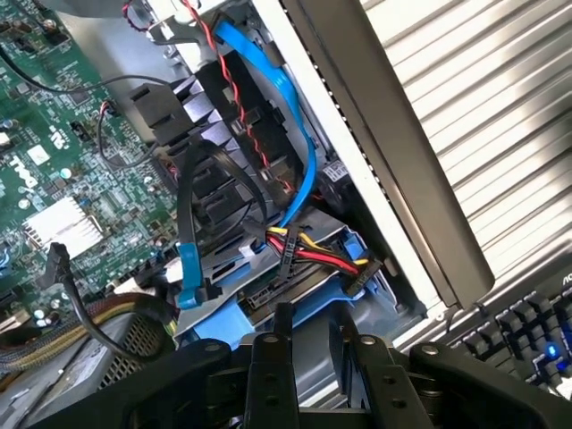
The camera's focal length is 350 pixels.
Is pixel 487,18 at less than 50 centimetres from the camera?
A. No
B. Yes
B

Along the viewing direction, how far away is the motherboard at 54,117?
A. 44.2 centimetres
B. 28.3 centimetres
B

With pixel 42,415 as zero, what's the depth of pixel 58,92?
A. 3.9 centimetres
B. 7.7 centimetres
B

